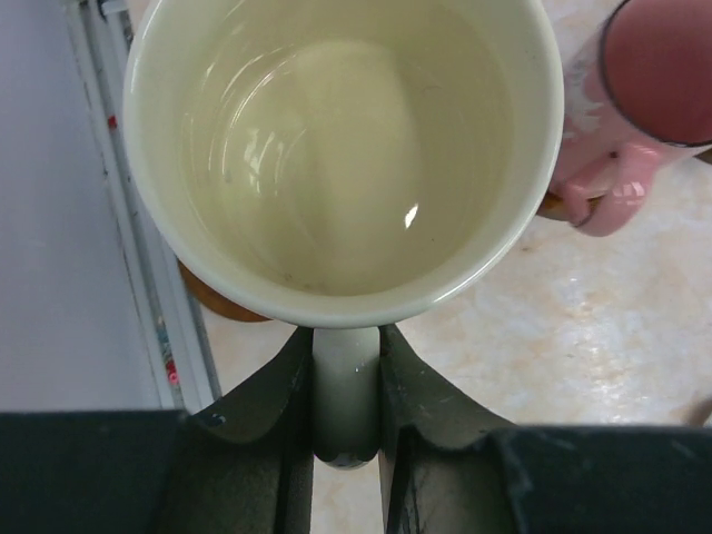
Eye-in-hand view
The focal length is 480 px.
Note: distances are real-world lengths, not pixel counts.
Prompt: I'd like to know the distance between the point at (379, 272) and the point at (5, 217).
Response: 22.7 centimeters

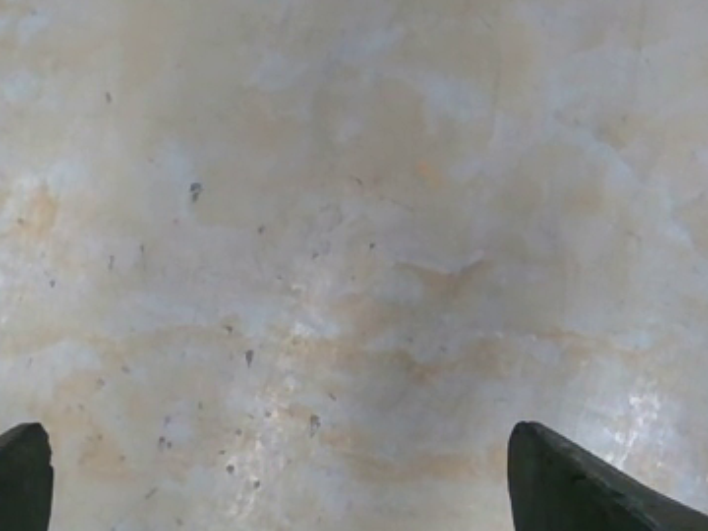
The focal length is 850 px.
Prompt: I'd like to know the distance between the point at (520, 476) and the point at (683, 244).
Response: 13.7 centimeters

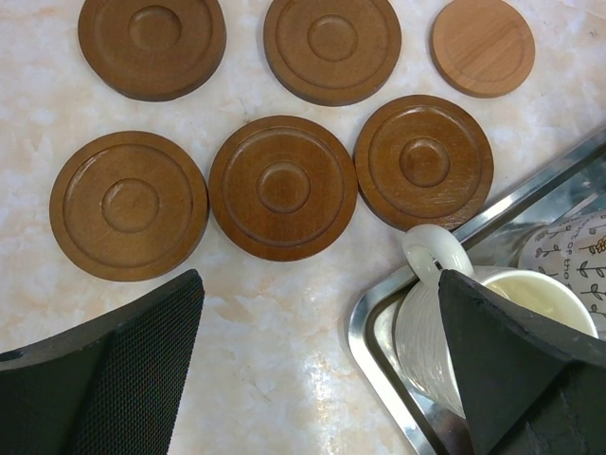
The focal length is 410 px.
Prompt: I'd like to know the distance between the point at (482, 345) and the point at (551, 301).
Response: 15.8 centimeters

